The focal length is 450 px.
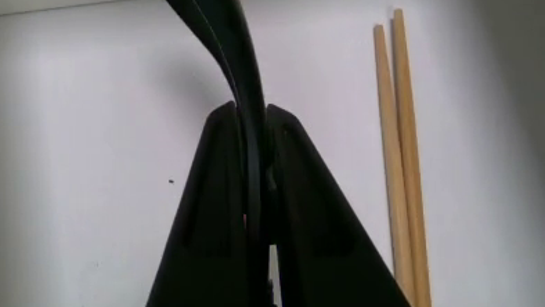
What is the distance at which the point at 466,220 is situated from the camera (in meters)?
0.208

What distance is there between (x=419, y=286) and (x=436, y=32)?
0.390 ft

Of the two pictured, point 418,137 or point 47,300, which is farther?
point 418,137

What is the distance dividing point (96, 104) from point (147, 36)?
0.040 meters

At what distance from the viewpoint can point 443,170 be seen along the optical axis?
8.30 inches

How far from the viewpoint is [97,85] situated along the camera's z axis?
0.195m

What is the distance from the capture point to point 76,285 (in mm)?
177

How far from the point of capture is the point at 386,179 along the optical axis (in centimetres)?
20.7

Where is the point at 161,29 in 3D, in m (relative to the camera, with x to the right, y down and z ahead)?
(-0.052, -0.058, 0.204)

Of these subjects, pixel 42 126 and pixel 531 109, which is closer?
pixel 42 126

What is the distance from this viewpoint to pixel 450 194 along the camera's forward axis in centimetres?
20.9

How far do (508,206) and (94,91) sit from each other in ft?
0.625

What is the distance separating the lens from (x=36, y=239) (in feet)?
0.585

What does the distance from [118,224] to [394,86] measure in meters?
0.140

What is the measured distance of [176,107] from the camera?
0.199m

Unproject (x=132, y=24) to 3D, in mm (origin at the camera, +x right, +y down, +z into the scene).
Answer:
(-66, -60, 203)

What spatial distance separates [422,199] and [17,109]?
0.182m

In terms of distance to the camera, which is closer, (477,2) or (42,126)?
(42,126)

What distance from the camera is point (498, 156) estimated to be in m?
0.217

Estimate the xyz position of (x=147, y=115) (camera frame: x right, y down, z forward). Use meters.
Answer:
(-0.056, -0.017, 0.196)

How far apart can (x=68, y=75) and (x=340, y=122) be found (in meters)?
0.125
